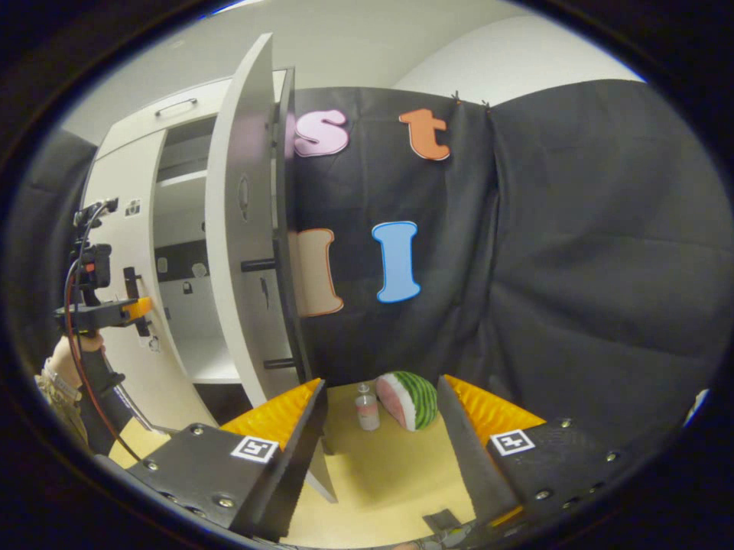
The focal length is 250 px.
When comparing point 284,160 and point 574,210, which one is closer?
point 284,160

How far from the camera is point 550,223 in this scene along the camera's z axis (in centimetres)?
58.6

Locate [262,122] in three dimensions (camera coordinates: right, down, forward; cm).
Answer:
(-14.1, -23.0, 24.4)

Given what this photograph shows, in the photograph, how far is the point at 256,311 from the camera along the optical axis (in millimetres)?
204

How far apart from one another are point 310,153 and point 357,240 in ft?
1.16

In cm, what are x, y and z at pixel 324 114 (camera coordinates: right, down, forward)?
(-15.0, -61.8, 65.4)

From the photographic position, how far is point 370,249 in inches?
30.46

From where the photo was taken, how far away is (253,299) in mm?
201

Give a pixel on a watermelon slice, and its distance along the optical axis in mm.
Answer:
(407, 399), 596 mm

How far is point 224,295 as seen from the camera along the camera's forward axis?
6.00 inches

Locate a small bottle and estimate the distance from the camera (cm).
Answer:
(366,407), 60.6 cm

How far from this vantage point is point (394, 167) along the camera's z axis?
0.73 meters

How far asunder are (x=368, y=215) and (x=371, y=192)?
8.8cm

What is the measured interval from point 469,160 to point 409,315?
0.68 metres

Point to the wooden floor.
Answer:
(382, 473)

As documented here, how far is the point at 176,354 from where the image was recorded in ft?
1.11

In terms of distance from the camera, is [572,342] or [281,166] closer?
[281,166]

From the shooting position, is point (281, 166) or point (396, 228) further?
point (396, 228)

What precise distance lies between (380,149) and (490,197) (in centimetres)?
43.6

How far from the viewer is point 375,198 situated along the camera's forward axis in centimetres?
74.3
